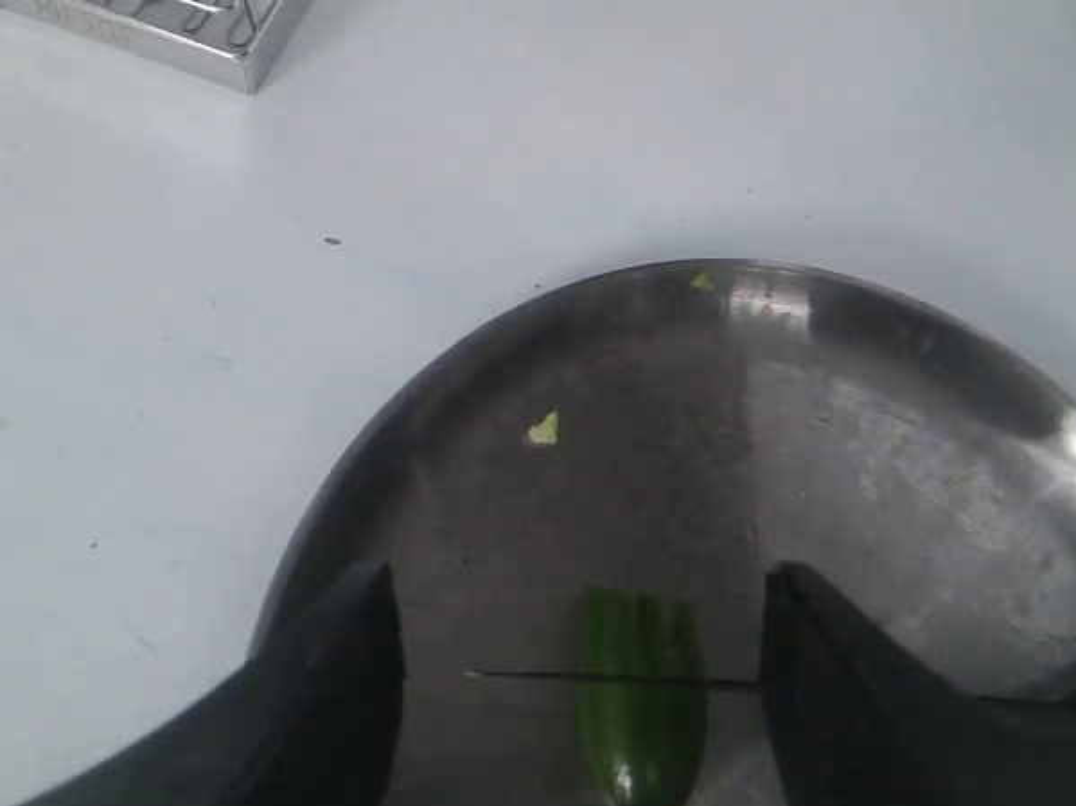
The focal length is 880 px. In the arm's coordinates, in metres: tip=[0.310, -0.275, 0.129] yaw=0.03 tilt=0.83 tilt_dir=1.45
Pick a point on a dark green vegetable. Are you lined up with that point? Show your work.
Dark green vegetable: at (642, 709)
Going straight down, the gripper lands at: (503, 720)
Error right in the image ≈ 0.029 m
Error up in the image ≈ 0.000 m
Image right, in the arm's axes = (cos(yaw), sin(yaw)) = (cos(0.03), sin(0.03)) = (1.000, 0.030)
Image up, in the arm's axes = (-sin(yaw), cos(yaw)) = (-0.030, 1.000)
Move = error right × image right + error up × image up = 0.029 × (1.000, 0.030) + 0.000 × (-0.030, 1.000) = (0.029, 0.001) m
Target = tip + move = (0.310, -0.275) + (0.029, 0.001) = (0.339, -0.274) m
Distance to move = √(0.029² + 0.001²) = 0.029 m
Lined up (within 0.02 m)? 0.029 ≥ 0.02, so no
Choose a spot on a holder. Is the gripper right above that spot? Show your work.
Holder: at (180, 27)
Going straight down, the gripper lands at: (503, 720)
Error right in the image ≈ -0.110 m
Error up in the image ≈ 0.201 m
Image right, in the arm's axes = (cos(yaw), sin(yaw)) = (cos(0.03), sin(0.03)) = (1.000, 0.030)
Image up, in the arm's axes = (-sin(yaw), cos(yaw)) = (-0.030, 1.000)
Move = error right × image right + error up × image up = -0.110 × (1.000, 0.030) + 0.201 × (-0.030, 1.000) = (-0.116, 0.198) m
Target = tip + move = (0.310, -0.275) + (-0.116, 0.198) = (0.194, -0.077) m
Distance to move = √((-0.116)² + 0.198²) = 0.229 m
Lined up (within 0.02 m)? 0.229 ≥ 0.02, so no
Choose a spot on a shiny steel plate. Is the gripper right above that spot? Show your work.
Shiny steel plate: at (881, 413)
Going straight down, the gripper lands at: (503, 720)
Error right in the image ≈ 0.111 m
Error up in the image ≈ 0.090 m
Image right, in the arm's axes = (cos(yaw), sin(yaw)) = (cos(0.03), sin(0.03)) = (1.000, 0.030)
Image up, in the arm's axes = (-sin(yaw), cos(yaw)) = (-0.030, 1.000)
Move = error right × image right + error up × image up = 0.111 × (1.000, 0.030) + 0.090 × (-0.030, 1.000) = (0.108, 0.093) m
Target = tip + move = (0.310, -0.275) + (0.108, 0.093) = (0.418, -0.182) m
Distance to move = √(0.108² + 0.093²) = 0.143 m
Lined up (within 0.02 m)? 0.143 ≥ 0.02, so no
